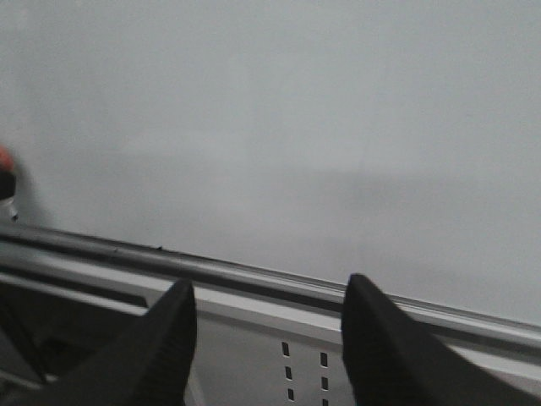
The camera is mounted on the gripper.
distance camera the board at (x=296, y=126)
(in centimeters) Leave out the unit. 26.2
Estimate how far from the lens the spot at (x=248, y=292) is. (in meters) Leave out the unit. 0.379
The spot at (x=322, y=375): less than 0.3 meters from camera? No
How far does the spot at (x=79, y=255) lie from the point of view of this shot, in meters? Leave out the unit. 0.438
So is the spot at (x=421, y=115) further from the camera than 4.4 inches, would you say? Yes
